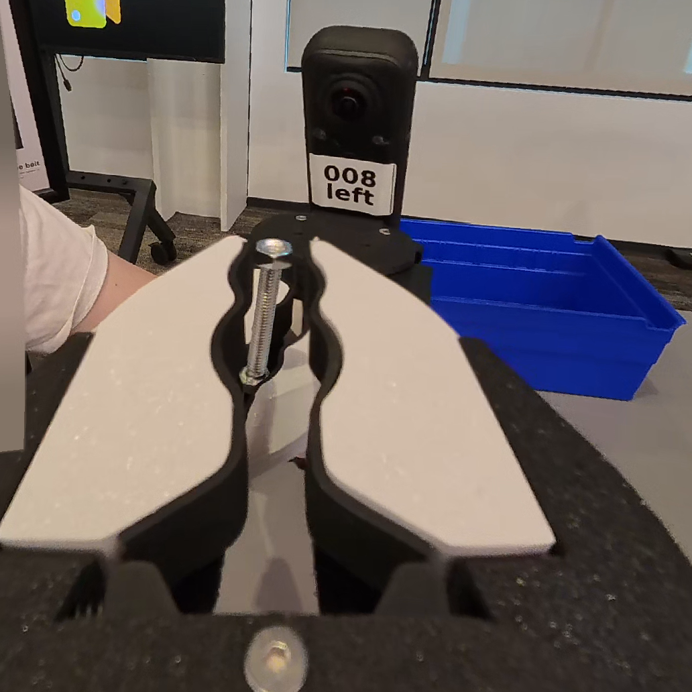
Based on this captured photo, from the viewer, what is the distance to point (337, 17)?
8.334 feet

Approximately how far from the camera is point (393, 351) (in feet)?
0.304

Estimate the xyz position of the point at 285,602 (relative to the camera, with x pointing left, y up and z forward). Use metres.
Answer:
(0.045, -0.163, 0.370)

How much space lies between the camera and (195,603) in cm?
35.6

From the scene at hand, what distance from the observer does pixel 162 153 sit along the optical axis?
2574 millimetres

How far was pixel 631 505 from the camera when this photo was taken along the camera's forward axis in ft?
0.247

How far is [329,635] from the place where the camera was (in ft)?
0.178

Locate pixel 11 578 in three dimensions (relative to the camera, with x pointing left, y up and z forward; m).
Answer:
(0.037, -0.025, 0.057)

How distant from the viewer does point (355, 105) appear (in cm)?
20.9

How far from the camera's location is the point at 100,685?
4.8 centimetres

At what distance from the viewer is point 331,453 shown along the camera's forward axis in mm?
76
